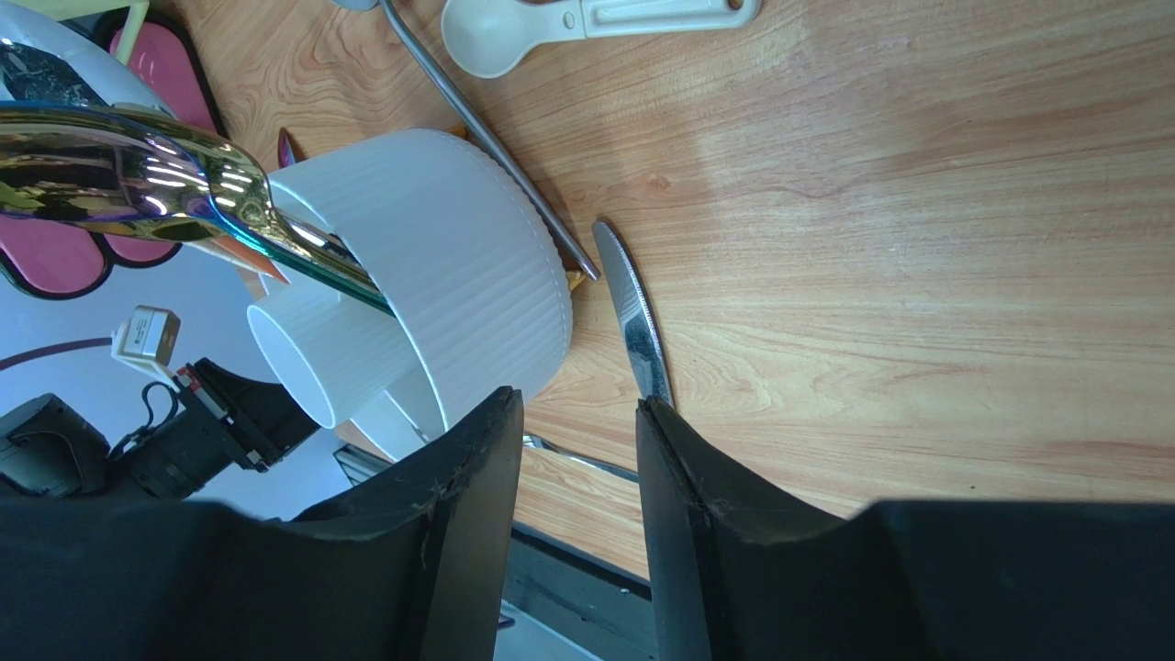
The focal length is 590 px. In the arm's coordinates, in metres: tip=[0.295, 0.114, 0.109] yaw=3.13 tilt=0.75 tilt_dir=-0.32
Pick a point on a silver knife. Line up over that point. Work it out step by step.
Silver knife: at (630, 301)
Spot straight below the gripper: (764, 245)
Error right in the image ≈ -0.054 m
Error up in the image ≈ -0.049 m
Image right, in the arm's axes = (cos(yaw), sin(yaw)) = (cos(3.13), sin(3.13)) = (-1.000, 0.012)
Image up, in the arm's axes = (-sin(yaw), cos(yaw)) = (-0.012, -1.000)
Move = error right × image right + error up × image up = -0.054 × (-1.000, 0.012) + (-0.049) × (-0.012, -1.000) = (0.055, 0.048) m
Goal = tip + move = (0.295, 0.114) + (0.055, 0.048) = (0.350, 0.162) m
Distance to move = √(0.055² + 0.048²) = 0.073 m
Lined up before moving (within 0.02 m)? 0.073 ≥ 0.02, so no
